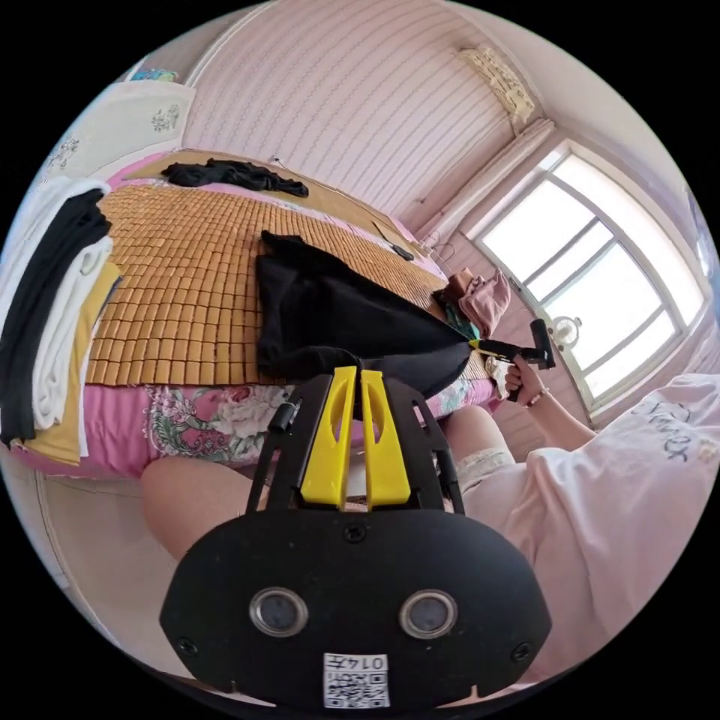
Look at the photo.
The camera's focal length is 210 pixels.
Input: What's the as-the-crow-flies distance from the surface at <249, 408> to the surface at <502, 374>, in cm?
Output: 117.2 centimeters
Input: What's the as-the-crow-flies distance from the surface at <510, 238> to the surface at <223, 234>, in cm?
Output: 276.9 centimeters
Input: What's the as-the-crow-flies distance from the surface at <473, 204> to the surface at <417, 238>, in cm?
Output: 84.1 centimeters
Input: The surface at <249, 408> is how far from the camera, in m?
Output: 0.311 meters
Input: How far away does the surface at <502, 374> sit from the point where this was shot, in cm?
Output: 100.2 centimeters
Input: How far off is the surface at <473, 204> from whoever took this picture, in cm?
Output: 185.1 centimeters
